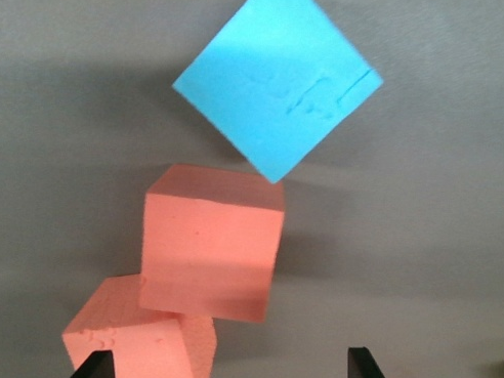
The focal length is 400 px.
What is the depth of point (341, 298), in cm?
25.3
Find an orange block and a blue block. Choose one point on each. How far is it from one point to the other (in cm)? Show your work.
Orange block: pixel (164, 350), depth ≈ 19.8 cm
Blue block: pixel (280, 77), depth ≈ 15.6 cm
Offset across the image ≈ 13.5 cm
Depth offset = 19.8 − 15.6 = 4.2 cm
Total distance = √(offset across the image² + depth offset²) = √(13.5² + 4.2²) = 14.1 cm
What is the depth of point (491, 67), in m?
0.206
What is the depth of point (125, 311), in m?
0.209
